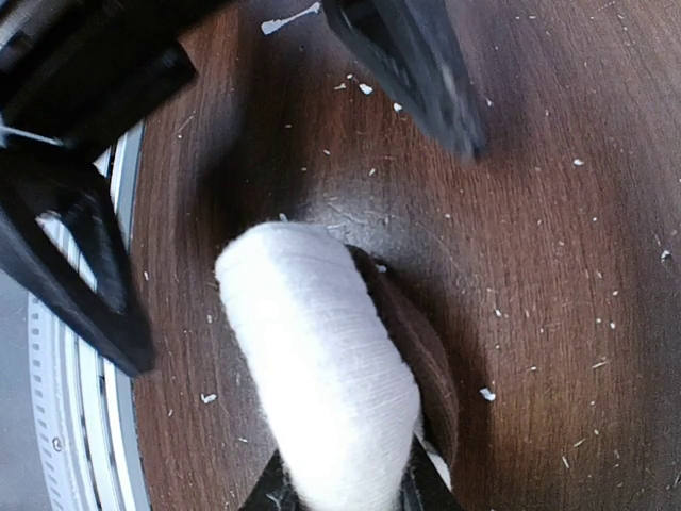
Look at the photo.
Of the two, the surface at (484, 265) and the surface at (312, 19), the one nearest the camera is the surface at (484, 265).
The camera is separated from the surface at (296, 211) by 12.0 cm.
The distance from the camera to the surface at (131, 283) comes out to 9.5 cm.
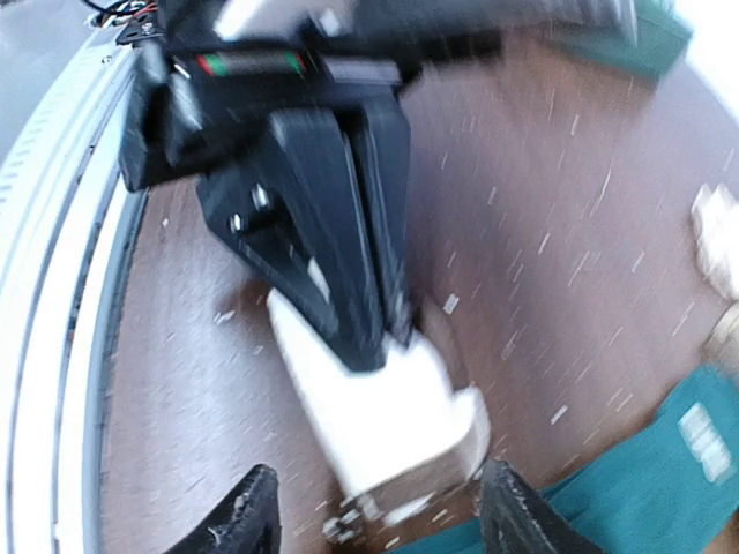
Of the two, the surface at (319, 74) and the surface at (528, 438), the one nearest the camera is the surface at (319, 74).
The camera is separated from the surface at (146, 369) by 14.5 cm.
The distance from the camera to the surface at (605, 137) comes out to 26.2 cm.
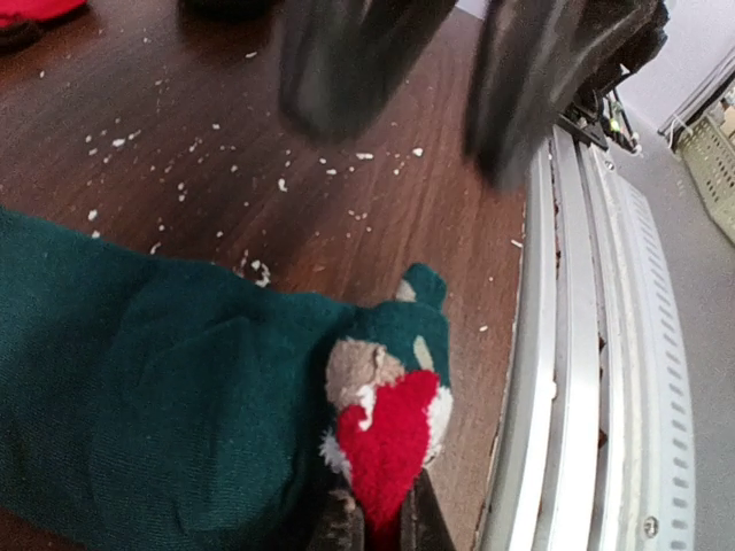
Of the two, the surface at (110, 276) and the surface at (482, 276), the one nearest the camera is the surface at (110, 276).
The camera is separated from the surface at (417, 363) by 9.4 cm.
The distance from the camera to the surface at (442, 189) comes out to 18.1 cm.
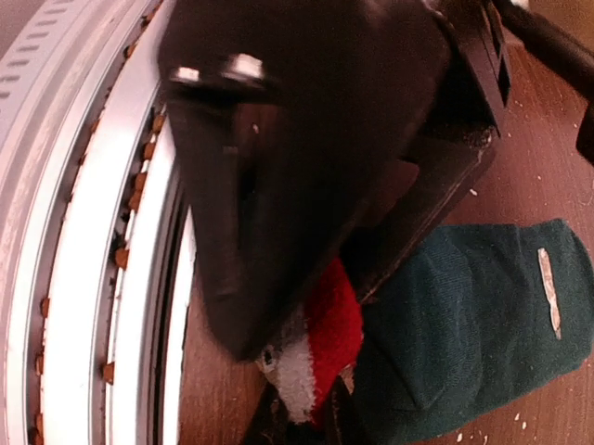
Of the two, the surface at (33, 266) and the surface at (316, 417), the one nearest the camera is the surface at (316, 417).
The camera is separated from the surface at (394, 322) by 10.8 cm.
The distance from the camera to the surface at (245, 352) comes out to 7.1 cm.
